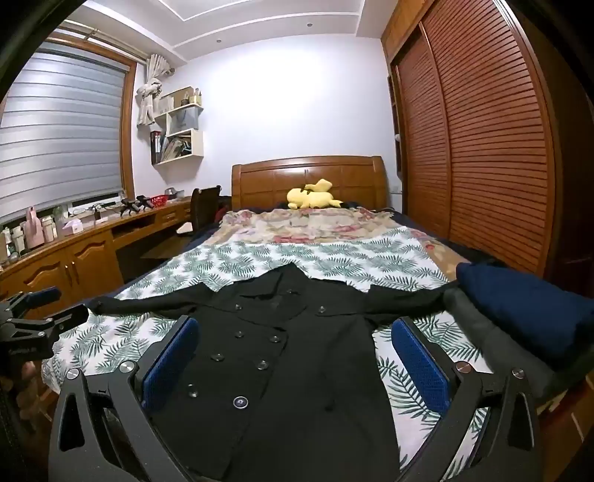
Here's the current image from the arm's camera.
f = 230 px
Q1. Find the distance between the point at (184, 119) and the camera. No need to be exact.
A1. ~2.18 metres

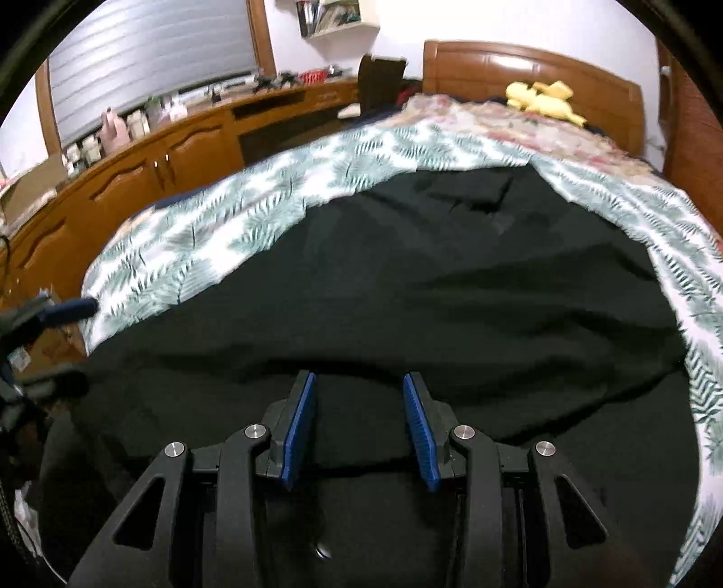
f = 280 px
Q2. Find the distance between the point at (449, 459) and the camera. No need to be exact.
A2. ~0.07 metres

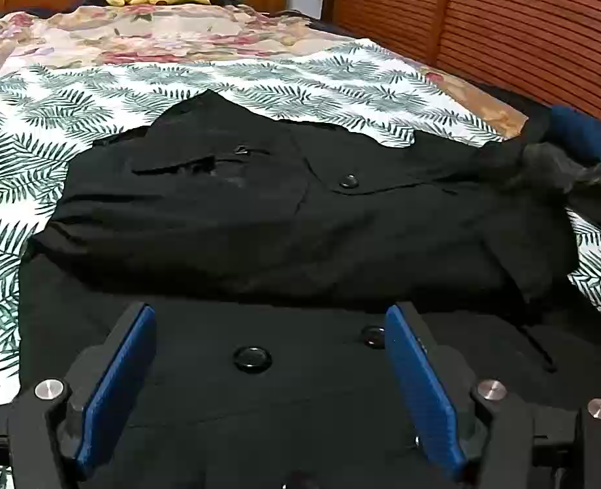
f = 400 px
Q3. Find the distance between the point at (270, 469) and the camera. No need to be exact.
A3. ~0.19 metres

